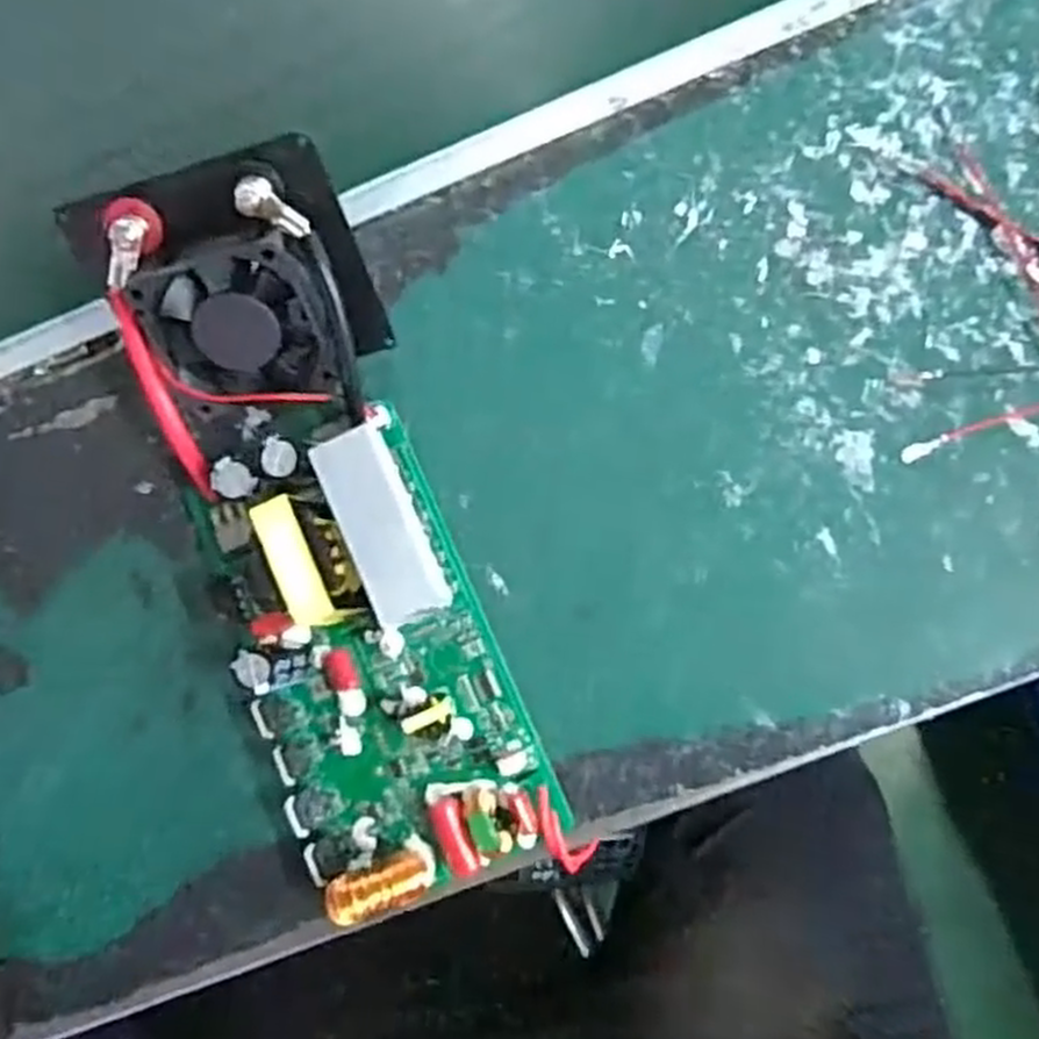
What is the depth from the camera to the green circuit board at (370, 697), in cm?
35.0
